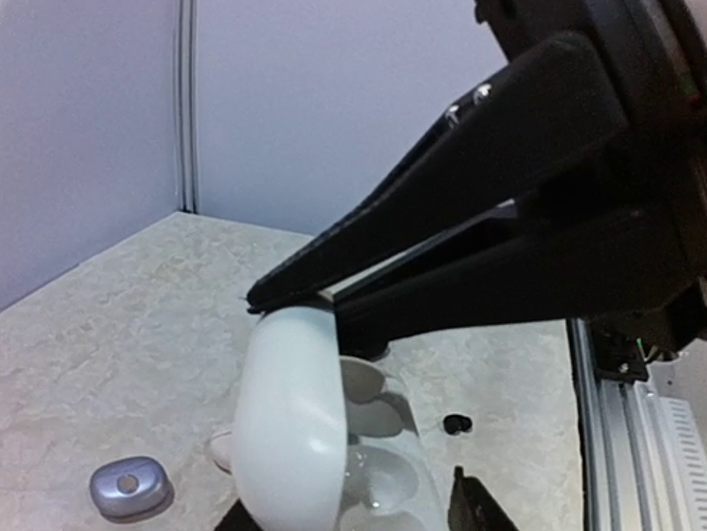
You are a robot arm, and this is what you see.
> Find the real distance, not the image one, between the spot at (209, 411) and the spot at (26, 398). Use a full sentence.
Measured in 3D, the distance from the spot at (209, 411) to the spot at (26, 398) is 19.8 centimeters.
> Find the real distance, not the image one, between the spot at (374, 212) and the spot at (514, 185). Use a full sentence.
Measured in 3D, the distance from the spot at (374, 212) to the spot at (514, 185) is 2.5 centimeters.
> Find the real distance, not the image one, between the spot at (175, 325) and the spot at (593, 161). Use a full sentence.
Measured in 3D, the distance from the spot at (175, 325) to the spot at (593, 161) is 54.4 centimeters.
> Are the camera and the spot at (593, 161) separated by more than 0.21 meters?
No
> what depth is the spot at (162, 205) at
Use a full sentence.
In camera coordinates, the spot at (162, 205) has a depth of 89.1 centimeters.
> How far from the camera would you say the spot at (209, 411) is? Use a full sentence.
The distance from the camera to the spot at (209, 411) is 43.0 centimeters.
